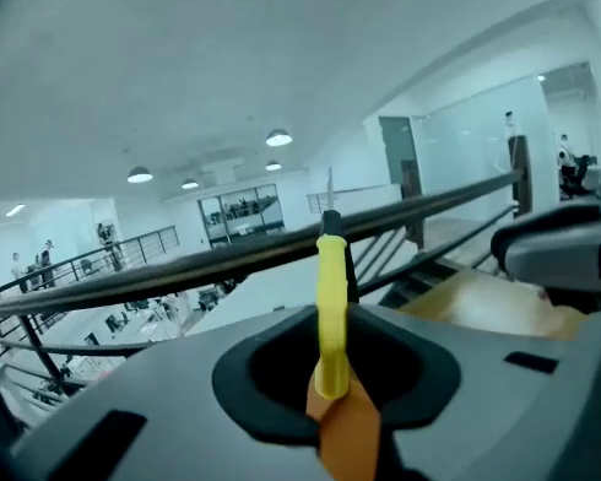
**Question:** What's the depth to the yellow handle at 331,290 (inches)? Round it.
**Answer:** 4 in

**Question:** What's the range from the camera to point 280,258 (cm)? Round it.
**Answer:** 44 cm

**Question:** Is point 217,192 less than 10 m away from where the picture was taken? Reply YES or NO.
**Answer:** YES

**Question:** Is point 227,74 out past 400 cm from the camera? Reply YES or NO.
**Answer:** NO

